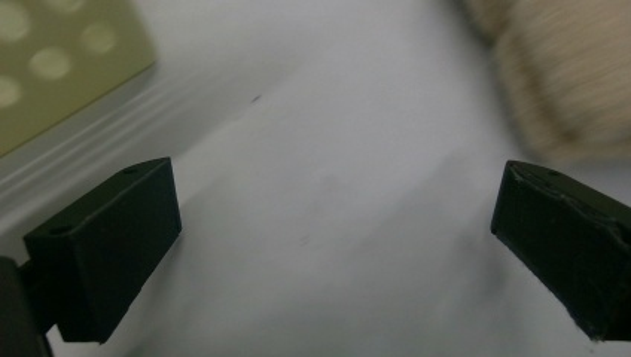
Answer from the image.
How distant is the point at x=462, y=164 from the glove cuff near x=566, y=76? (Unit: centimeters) My estimate is 4.1 centimeters.
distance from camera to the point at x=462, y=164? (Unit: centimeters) I'd say 11.1 centimeters.
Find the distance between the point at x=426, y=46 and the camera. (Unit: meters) I'd say 0.131 meters.
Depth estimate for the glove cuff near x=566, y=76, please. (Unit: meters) Depth: 0.102 meters.
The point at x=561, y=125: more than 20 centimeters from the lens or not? No
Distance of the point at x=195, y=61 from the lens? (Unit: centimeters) 12.3 centimeters or so.
